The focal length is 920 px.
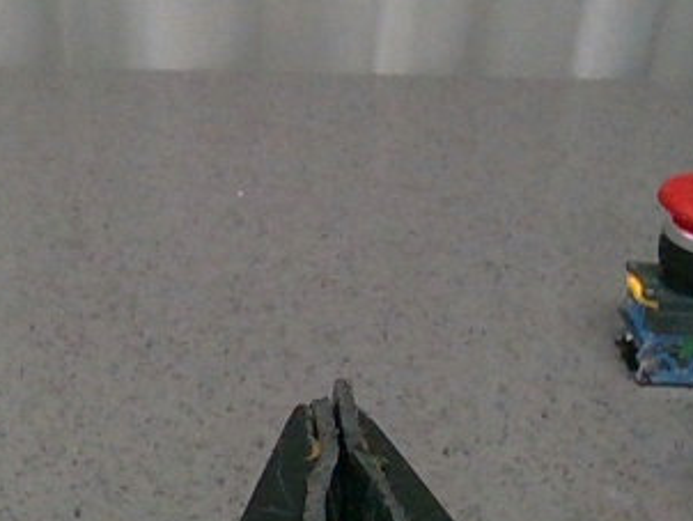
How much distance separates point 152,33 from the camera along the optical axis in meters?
0.624

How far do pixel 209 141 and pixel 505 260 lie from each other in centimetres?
19.3

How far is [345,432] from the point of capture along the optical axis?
9.3 centimetres

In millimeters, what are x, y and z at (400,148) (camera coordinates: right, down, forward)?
(30, -66, 542)

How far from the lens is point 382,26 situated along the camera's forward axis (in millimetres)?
637

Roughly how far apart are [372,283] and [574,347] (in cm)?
8.9

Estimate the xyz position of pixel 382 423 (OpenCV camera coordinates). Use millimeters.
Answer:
(12, 58, 335)

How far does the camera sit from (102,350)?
0.357 m

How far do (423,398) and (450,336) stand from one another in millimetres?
43

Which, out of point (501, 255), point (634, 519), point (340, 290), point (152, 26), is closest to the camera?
point (634, 519)

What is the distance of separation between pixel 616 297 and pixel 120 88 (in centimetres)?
34.7

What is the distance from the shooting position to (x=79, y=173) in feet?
1.595

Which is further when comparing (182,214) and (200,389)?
(182,214)

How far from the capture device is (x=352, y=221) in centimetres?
46.1

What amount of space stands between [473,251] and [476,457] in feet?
0.461

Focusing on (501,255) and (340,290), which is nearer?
(340,290)

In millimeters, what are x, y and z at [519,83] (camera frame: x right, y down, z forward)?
(118, -122, 648)

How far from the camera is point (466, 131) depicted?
56.9cm

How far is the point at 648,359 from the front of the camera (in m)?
0.363

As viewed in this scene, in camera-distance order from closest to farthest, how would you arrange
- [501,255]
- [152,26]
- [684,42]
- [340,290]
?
1. [340,290]
2. [501,255]
3. [152,26]
4. [684,42]

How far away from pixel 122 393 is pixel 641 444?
187 millimetres

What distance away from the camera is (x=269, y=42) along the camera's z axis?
65.2 cm

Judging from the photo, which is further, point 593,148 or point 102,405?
point 593,148
